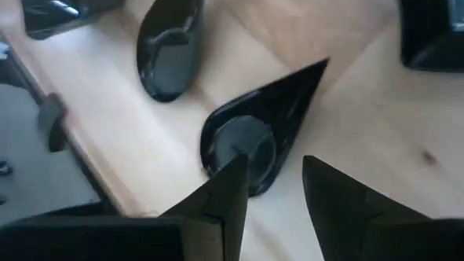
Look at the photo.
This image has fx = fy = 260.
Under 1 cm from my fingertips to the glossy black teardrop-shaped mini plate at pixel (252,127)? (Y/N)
N

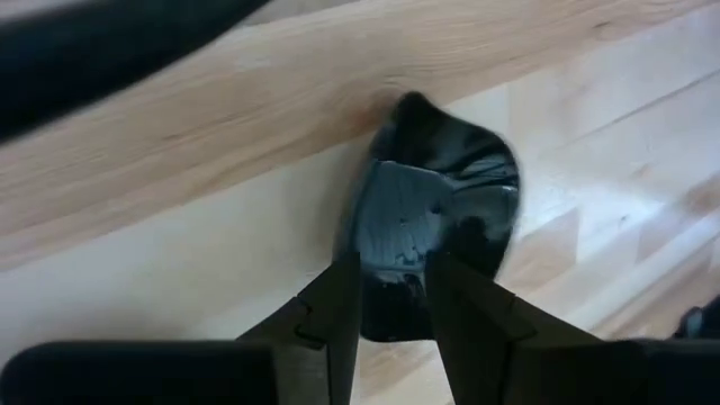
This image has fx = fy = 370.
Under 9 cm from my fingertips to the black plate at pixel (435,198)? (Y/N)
Y

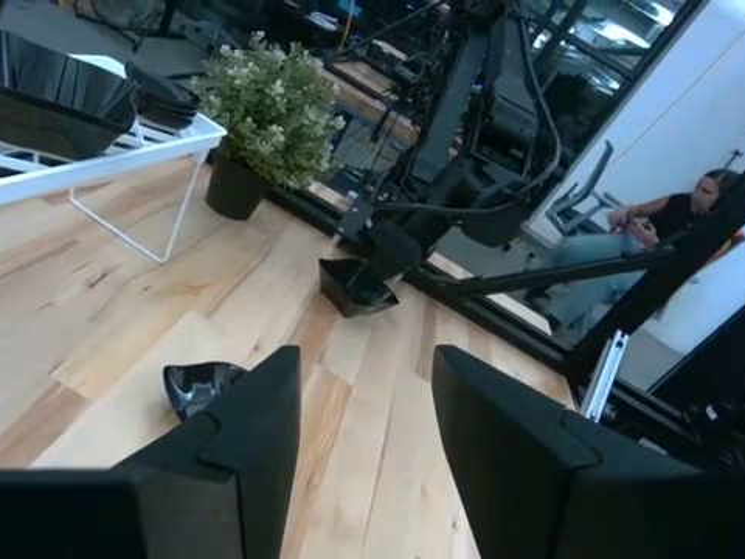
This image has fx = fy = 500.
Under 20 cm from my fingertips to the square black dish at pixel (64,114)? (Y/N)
N

